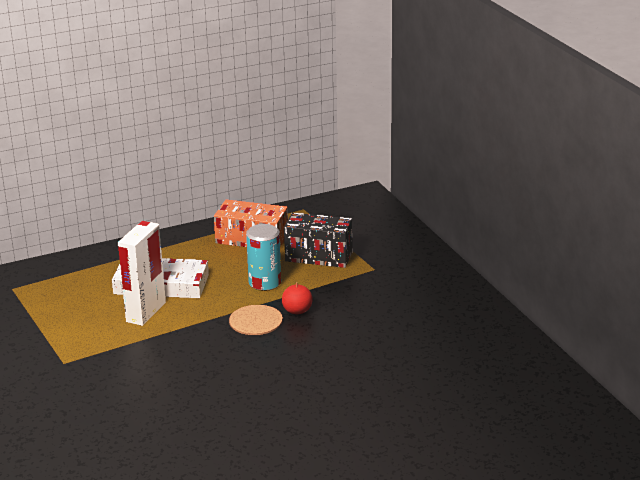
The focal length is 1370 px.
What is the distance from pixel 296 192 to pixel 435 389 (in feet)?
3.460

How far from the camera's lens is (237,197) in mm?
3324

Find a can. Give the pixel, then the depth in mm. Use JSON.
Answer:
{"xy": [263, 257], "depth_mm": 2705}

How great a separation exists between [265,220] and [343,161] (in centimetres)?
219.2

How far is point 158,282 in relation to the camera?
2.669m

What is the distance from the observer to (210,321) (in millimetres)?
2653

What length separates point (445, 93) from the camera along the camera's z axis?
2847 millimetres

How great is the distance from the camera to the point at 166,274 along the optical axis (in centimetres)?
274.2

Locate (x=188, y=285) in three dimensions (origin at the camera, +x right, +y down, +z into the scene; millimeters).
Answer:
(-261, 90, 2714)

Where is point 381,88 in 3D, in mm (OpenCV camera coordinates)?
(253, -622, 5621)

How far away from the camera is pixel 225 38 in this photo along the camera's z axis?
312.0 cm

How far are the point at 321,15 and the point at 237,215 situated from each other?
59.4 centimetres

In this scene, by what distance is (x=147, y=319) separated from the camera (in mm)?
2655

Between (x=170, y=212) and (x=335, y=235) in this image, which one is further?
(x=170, y=212)

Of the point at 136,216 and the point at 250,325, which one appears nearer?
the point at 250,325

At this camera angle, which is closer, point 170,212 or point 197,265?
point 197,265

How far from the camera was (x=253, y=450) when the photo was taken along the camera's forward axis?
2300 millimetres

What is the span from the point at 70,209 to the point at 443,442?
1220mm
